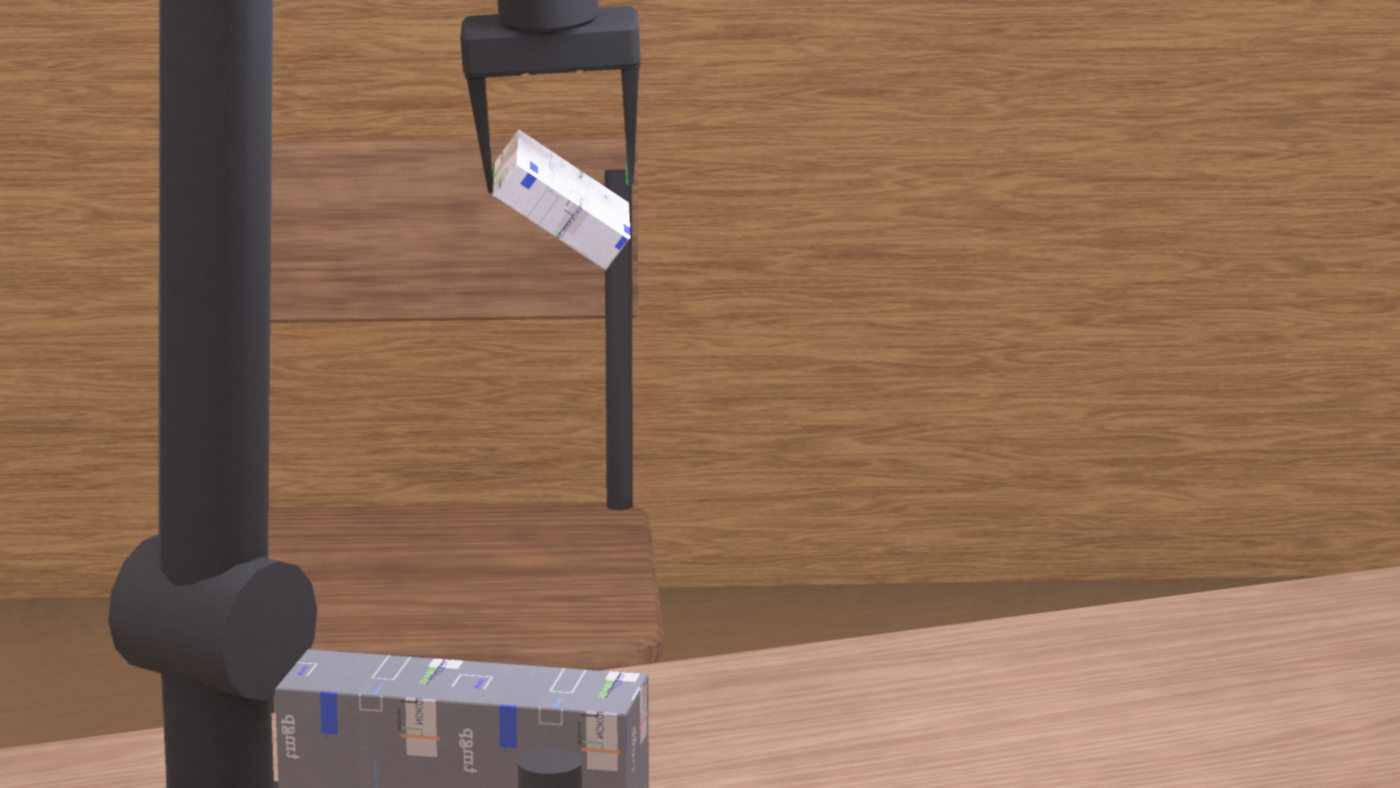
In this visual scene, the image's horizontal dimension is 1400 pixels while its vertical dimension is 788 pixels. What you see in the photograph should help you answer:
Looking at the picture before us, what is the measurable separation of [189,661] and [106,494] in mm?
2705

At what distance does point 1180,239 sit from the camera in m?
4.617

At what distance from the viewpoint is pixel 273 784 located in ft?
6.717

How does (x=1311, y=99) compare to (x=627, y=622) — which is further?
(x=1311, y=99)

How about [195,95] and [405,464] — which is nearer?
[195,95]

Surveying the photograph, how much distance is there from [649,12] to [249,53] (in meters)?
2.599

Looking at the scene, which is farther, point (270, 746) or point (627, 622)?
point (627, 622)

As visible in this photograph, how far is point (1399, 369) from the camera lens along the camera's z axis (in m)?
4.687

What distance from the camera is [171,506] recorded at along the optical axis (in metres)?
1.976

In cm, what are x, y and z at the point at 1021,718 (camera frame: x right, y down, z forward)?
(21.1, 21.3, 227.8)

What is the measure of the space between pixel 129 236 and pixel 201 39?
105.35 inches

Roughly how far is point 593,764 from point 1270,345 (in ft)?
9.677

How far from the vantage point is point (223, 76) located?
6.261ft

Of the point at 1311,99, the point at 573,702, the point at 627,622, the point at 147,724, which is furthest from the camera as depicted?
the point at 1311,99

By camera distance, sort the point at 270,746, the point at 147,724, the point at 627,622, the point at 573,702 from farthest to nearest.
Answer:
the point at 147,724 > the point at 627,622 > the point at 270,746 > the point at 573,702

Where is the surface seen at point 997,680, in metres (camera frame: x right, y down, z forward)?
(0.200, 0.193, 2.342)

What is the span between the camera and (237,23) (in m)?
1.905

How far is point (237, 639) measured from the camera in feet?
6.456

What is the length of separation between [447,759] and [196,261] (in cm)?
31.4

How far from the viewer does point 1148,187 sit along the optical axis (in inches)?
180.83

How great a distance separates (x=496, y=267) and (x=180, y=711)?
5.158ft

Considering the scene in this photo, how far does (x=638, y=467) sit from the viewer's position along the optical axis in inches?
183.79

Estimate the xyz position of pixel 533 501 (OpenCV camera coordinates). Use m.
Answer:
(-0.224, 0.144, 4.674)
